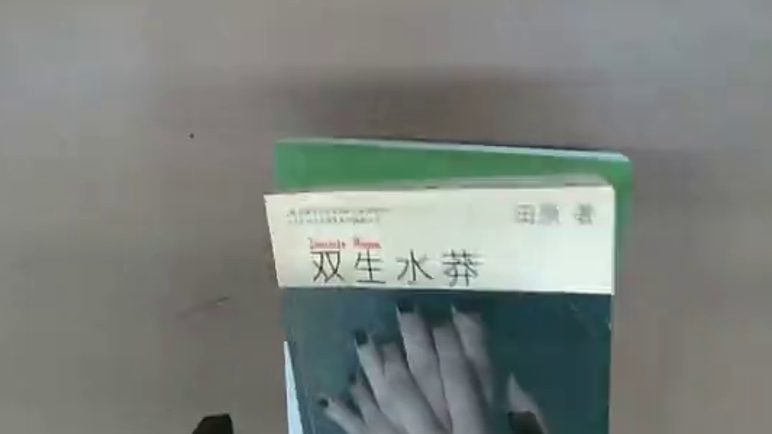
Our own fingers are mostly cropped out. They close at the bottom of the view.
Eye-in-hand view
the book at (484, 240) L/R of the fingertips: right
the book at (484, 240) depth value: 26 centimetres
hand-cam up/down offset from the gripper's centerline to the book at (484, 240): up 4 centimetres
